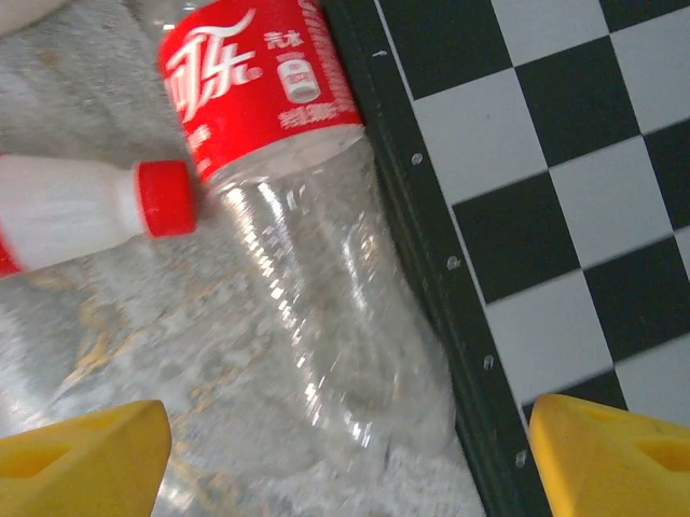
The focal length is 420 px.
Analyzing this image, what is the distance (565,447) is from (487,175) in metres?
0.101

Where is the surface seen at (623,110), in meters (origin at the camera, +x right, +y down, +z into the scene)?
(0.105, -0.057, 0.158)

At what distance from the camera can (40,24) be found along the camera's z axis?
0.178m

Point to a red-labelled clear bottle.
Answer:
(291, 215)

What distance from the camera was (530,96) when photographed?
0.509ft

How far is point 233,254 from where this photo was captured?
7.37 inches

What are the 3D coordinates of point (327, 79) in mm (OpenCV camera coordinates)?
(-6, -59, 137)

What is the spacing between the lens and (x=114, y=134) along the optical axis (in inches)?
7.14

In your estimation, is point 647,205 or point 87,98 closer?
point 647,205

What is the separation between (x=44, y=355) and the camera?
0.181 meters

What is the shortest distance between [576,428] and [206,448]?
163 millimetres

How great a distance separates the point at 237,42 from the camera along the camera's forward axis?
12.6 cm

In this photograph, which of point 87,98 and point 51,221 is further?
point 87,98

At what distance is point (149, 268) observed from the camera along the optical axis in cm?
18.4

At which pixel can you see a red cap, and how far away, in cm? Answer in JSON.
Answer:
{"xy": [167, 198], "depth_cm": 15.7}

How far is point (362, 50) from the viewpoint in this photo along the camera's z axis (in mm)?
150

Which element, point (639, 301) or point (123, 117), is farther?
point (123, 117)

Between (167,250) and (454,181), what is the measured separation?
124 millimetres

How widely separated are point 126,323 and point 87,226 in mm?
51
